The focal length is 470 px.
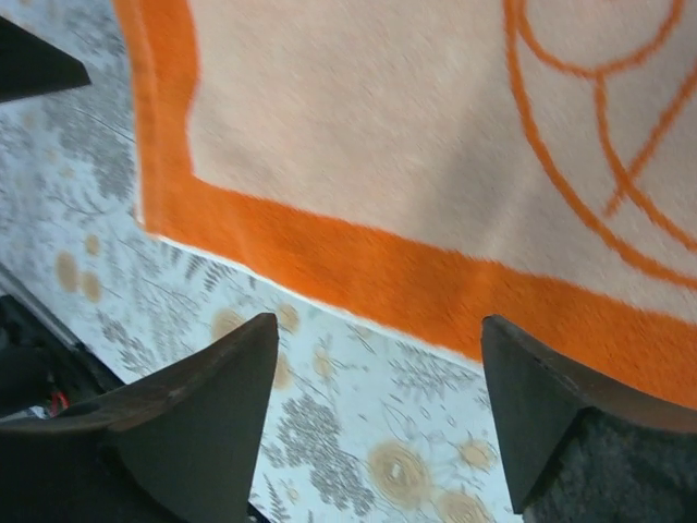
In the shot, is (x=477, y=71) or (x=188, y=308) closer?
(x=477, y=71)

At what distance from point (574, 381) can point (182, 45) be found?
30.1 centimetres

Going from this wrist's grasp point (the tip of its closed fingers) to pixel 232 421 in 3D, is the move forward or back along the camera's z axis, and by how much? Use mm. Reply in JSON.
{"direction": "back", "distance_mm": 42}

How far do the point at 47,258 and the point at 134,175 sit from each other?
16.9cm

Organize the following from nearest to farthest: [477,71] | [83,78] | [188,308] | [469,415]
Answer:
[477,71] < [469,415] < [83,78] < [188,308]

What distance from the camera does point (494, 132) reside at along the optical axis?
0.200 metres

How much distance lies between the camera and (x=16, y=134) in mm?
467

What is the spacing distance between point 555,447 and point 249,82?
25.0 centimetres

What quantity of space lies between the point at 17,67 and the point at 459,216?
0.233 meters

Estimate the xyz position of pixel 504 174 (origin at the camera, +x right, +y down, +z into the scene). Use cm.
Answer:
(6.7, -3.7, 19.9)

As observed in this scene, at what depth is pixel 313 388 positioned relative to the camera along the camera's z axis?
0.302 meters

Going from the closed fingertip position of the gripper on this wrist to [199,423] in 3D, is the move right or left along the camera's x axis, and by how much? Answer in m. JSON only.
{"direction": "left", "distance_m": 0.037}

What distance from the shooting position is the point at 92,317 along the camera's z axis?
0.440 meters

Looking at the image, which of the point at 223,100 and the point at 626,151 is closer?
the point at 626,151

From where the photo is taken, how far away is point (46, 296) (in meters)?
0.482

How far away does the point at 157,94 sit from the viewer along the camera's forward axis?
1.047 ft

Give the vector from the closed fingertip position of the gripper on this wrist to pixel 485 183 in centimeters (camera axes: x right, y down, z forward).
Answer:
(5.0, -5.3, 5.5)

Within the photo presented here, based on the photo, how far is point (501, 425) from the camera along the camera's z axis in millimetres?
122

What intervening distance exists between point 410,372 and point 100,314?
0.306 m

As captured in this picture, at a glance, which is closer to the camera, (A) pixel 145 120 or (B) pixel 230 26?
(B) pixel 230 26

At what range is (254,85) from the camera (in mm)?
269

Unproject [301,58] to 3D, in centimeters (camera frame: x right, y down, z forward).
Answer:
(-2.4, -10.5, 24.8)

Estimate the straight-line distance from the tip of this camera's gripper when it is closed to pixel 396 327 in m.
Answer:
0.088

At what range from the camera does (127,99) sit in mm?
364

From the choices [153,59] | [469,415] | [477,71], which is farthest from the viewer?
[153,59]

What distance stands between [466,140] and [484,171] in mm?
16

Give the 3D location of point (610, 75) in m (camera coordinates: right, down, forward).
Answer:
(0.103, -0.073, 0.178)
